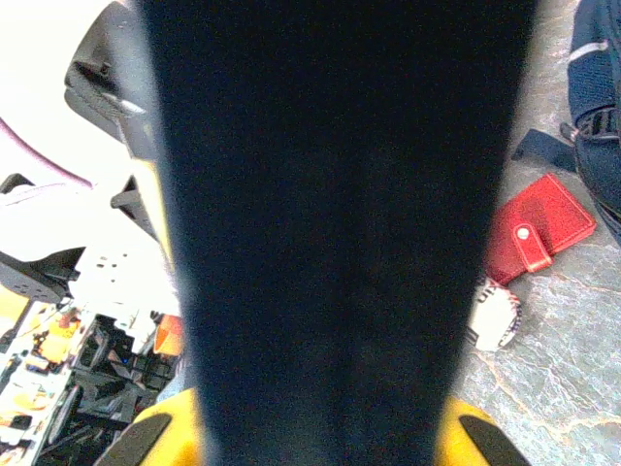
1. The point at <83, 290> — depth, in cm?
44.9 cm
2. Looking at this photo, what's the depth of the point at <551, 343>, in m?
0.313 m
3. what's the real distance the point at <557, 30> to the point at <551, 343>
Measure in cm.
39.3 cm
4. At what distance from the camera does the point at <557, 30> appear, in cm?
47.0 cm
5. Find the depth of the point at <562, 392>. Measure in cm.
29.1 cm
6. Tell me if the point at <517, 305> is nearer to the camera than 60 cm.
yes
